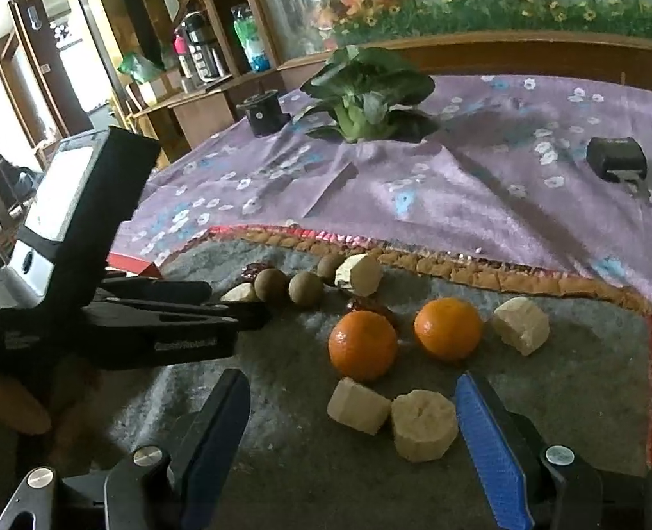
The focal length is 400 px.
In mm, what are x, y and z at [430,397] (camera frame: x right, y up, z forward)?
(45, -58, 161)

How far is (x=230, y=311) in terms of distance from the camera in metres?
0.23

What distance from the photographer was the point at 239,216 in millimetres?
396

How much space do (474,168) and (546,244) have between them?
0.14 m

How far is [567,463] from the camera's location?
0.06m

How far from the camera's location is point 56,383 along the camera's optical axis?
129 mm

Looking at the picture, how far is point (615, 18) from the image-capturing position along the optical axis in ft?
2.53

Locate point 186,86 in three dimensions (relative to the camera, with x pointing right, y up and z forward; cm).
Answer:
(-66.9, 84.5, 165.1)

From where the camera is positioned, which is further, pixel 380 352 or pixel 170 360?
pixel 380 352

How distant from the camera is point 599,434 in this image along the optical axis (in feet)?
0.42

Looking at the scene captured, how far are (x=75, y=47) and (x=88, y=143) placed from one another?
187.37 inches

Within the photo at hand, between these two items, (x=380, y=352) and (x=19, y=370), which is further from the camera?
(x=380, y=352)

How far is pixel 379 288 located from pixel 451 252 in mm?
54

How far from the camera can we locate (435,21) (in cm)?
111.4

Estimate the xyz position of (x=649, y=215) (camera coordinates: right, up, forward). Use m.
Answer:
(0.242, 0.040, 0.222)

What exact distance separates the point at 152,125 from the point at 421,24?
63.16 inches

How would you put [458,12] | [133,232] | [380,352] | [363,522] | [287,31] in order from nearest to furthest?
1. [363,522]
2. [380,352]
3. [133,232]
4. [458,12]
5. [287,31]

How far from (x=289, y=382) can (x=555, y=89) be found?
1.737 ft

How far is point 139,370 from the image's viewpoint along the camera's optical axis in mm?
249

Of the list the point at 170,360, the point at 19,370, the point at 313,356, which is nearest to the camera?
the point at 19,370

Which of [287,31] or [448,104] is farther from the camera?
[287,31]

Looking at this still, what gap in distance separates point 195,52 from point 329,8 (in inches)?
31.84

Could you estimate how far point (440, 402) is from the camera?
15.9 centimetres
